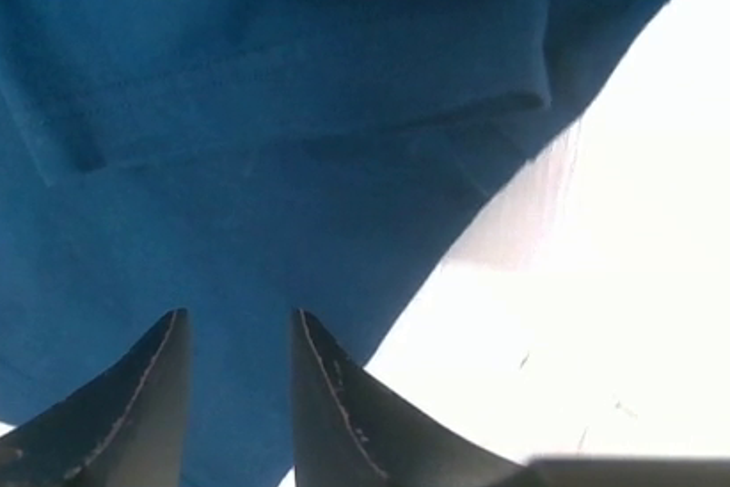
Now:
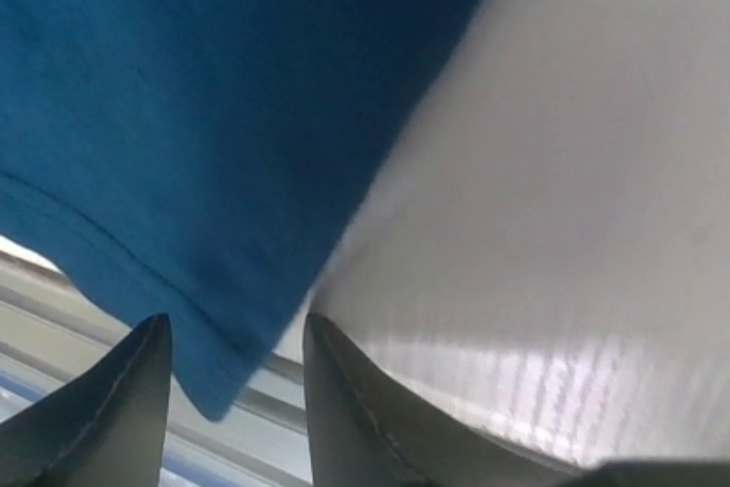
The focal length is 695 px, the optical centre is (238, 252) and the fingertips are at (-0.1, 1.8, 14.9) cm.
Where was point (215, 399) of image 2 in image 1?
out of view
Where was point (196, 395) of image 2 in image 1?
out of view
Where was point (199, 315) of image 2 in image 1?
out of view
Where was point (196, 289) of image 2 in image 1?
[203, 479]
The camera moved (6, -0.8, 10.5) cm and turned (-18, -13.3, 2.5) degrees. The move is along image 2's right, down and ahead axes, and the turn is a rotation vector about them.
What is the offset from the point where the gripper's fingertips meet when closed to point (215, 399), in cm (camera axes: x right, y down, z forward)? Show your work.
Match in image 1: out of view, so can't triangulate
Estimated depth ≈ 17.4 cm
Right of the camera = (x - centre x) · depth / focal length = (215 - 238) · 17.4 / 695 = -0.6 cm
Down from the camera = (y - centre y) · depth / focal length = (399 - 252) · 17.4 / 695 = 3.7 cm
Offset = (right, down, depth) - fingertips = (-0.6, 3.7, 17.4) - (-0.1, 1.8, 14.9) = (-0.5, 1.9, 2.5) cm
Between the fingers? no
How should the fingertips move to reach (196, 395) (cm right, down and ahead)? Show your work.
Match in image 1: out of view, so can't triangulate
Estimated depth ≈ 17.7 cm
Right of the camera = (x - centre x) · depth / focal length = (196 - 238) · 17.7 / 695 = -1.1 cm
Down from the camera = (y - centre y) · depth / focal length = (395 - 252) · 17.7 / 695 = 3.6 cm
Offset = (right, down, depth) - fingertips = (-1.1, 3.6, 17.7) - (-0.1, 1.8, 14.9) = (-1.0, 1.8, 2.8) cm
Between the fingers? no
